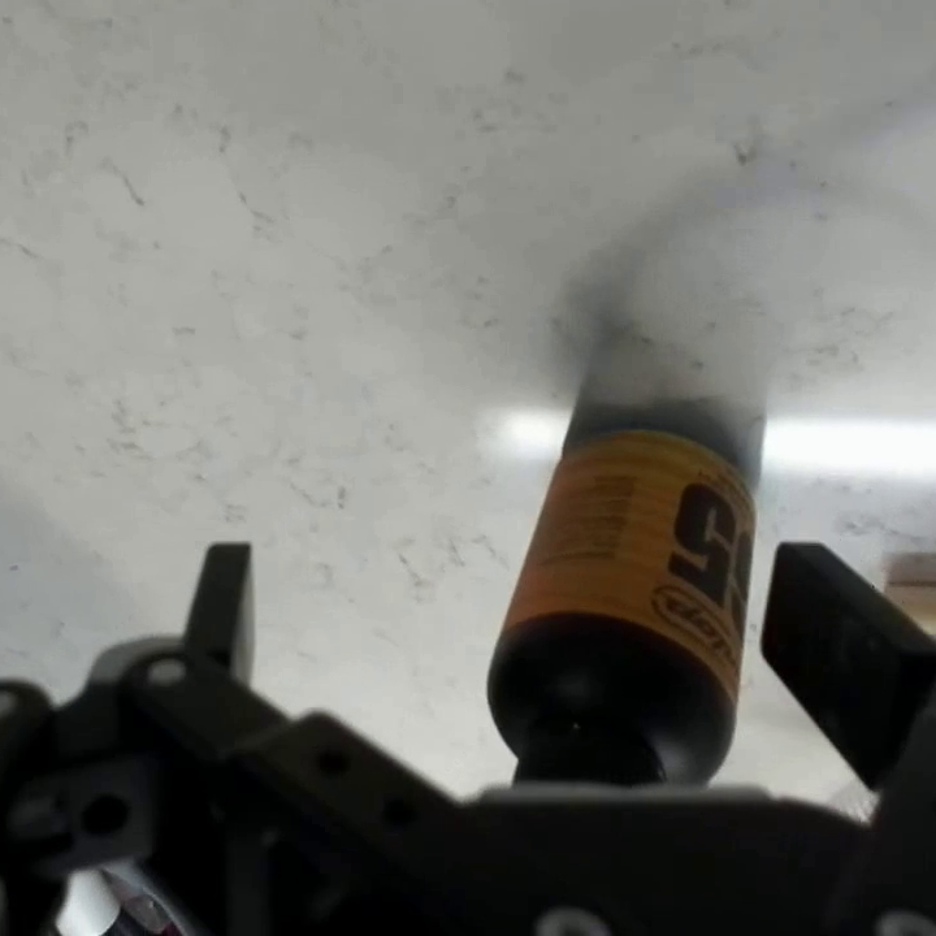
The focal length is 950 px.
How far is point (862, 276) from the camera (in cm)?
18.9
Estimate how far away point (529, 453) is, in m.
0.25
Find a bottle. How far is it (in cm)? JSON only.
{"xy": [616, 654], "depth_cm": 18.2}
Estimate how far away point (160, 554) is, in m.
0.35
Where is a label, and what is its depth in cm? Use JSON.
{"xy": [640, 550], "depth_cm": 19.8}
